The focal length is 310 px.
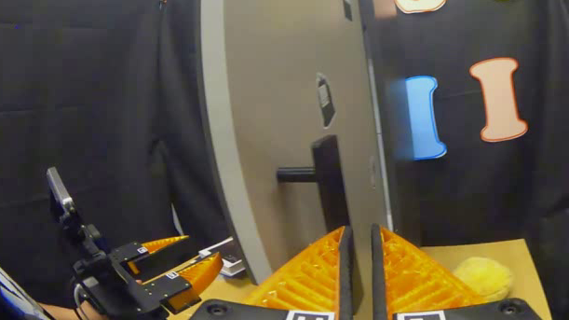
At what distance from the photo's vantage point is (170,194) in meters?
1.422

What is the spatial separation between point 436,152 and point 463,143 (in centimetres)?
9.8

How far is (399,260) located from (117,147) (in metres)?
1.572

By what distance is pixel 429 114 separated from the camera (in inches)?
31.80

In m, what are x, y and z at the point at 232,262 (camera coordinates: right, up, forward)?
(-0.126, -0.258, 0.619)

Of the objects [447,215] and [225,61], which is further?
[447,215]

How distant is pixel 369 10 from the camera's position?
364mm

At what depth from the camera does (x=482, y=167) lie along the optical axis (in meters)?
0.788

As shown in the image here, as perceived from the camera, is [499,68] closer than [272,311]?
No

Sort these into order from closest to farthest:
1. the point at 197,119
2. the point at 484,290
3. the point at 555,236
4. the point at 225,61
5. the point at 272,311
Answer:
1. the point at 272,311
2. the point at 225,61
3. the point at 484,290
4. the point at 555,236
5. the point at 197,119

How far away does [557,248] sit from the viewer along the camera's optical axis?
2.098 ft

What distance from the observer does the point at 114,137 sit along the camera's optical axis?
1369 mm

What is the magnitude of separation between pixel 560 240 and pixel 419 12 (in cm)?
101.5

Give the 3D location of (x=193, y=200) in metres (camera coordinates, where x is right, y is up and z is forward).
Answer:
(-0.441, -0.228, 1.370)

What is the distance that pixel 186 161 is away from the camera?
1338mm

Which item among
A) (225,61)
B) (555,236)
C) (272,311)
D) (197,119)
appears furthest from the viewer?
(197,119)

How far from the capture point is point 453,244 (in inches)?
35.36

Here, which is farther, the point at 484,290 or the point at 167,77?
the point at 167,77

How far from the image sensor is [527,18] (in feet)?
1.912

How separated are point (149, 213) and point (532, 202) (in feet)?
5.505

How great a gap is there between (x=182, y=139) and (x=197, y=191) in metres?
0.274

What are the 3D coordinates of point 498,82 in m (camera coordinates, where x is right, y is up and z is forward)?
(0.644, 0.246, 0.697)

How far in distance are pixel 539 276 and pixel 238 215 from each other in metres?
1.125
